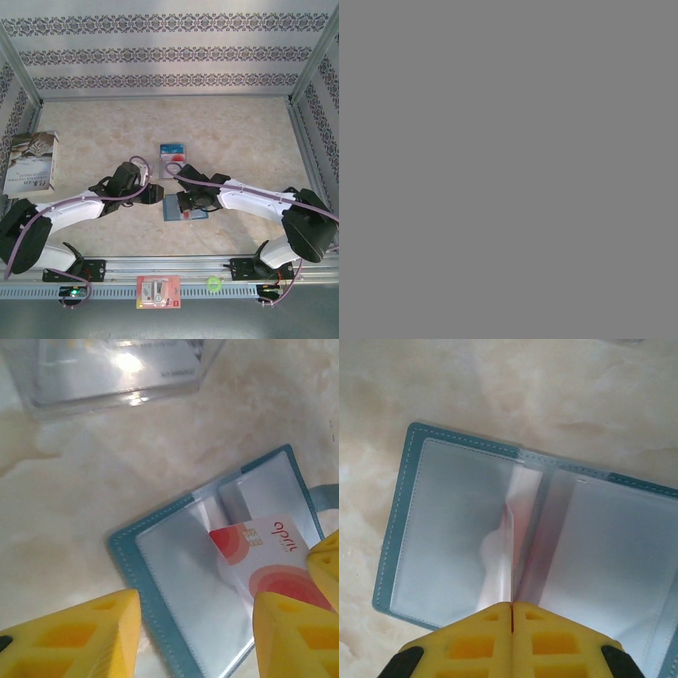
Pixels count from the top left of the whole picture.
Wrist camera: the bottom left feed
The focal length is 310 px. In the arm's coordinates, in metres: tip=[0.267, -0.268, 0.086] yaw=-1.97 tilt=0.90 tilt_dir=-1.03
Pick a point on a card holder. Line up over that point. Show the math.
Card holder: at (176, 577)
Spot straight below the gripper: (106, 589)
Offset right in the picture ≈ 0.034 m
Offset up in the picture ≈ 0.005 m
Picture right, in the arm's axes = (cos(yaw), sin(yaw)) = (cos(-1.97), sin(-1.97)) = (-0.389, -0.921)
Picture up, in the arm's axes = (-sin(yaw), cos(yaw)) = (0.921, -0.389)
Move = offset right × picture right + offset up × picture up = 0.034 × (-0.389, -0.921) + 0.005 × (0.921, -0.389) = (-0.009, -0.033) m
New position = tip + move = (0.267, -0.268) + (-0.009, -0.033) = (0.258, -0.301) m
Length of the move = √((-0.009)² + (-0.033)²) = 0.034 m
Lined up before the move (within 0.02 m)? 0.034 ≥ 0.02, so no
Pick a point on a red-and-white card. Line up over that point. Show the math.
Red-and-white card: at (263, 546)
Spot straight below the gripper: (106, 589)
Offset right in the picture ≈ 0.072 m
Offset up in the picture ≈ 0.022 m
Picture right, in the arm's axes = (cos(yaw), sin(yaw)) = (cos(-1.97), sin(-1.97)) = (-0.389, -0.921)
Picture up, in the arm's axes = (-sin(yaw), cos(yaw)) = (0.921, -0.389)
Move = offset right × picture right + offset up × picture up = 0.072 × (-0.389, -0.921) + 0.022 × (0.921, -0.389) = (-0.008, -0.075) m
New position = tip + move = (0.267, -0.268) + (-0.008, -0.075) = (0.259, -0.343) m
Length of the move = √((-0.008)² + (-0.075)²) = 0.075 m
Lined up before the move (within 0.02 m)? 0.075 ≥ 0.02, so no
